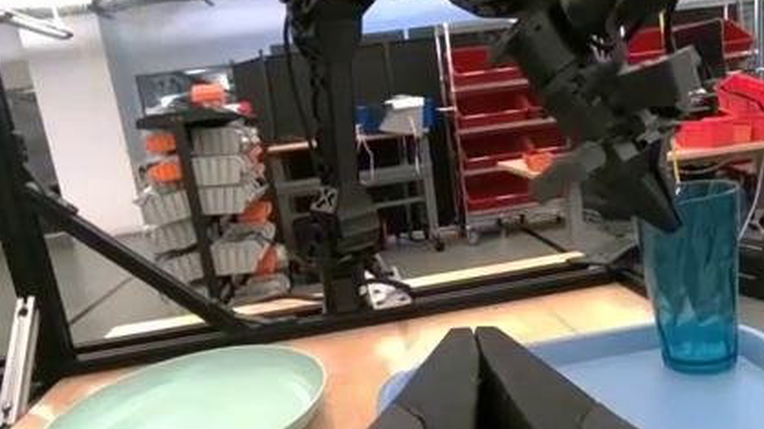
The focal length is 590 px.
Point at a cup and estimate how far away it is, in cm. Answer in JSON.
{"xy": [693, 255], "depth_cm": 49.8}
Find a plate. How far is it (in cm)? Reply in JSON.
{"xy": [200, 413], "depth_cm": 56.5}
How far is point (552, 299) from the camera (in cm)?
75.7
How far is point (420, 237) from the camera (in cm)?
394.3
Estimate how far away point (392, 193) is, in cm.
385.2
